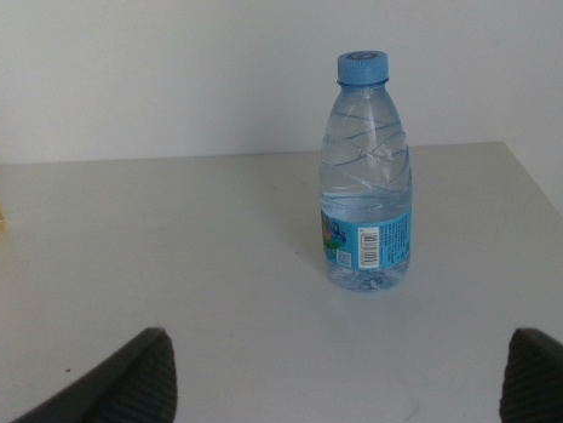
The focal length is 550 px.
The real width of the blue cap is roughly 3.0 cm.
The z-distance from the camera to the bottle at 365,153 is 35.1 cm.
